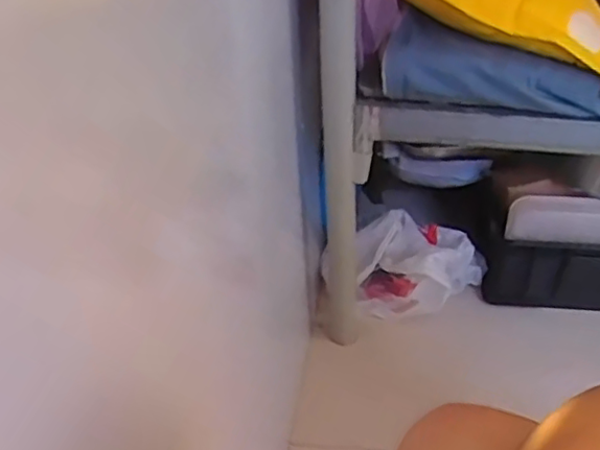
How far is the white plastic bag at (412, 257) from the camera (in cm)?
120.8
